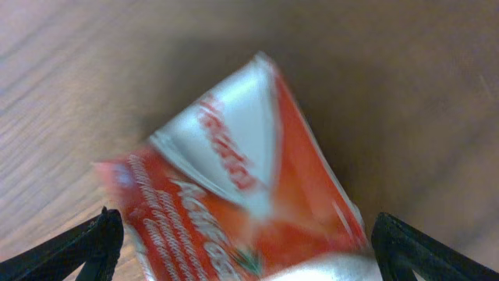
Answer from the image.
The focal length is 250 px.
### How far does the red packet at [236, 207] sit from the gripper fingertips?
0.015 metres

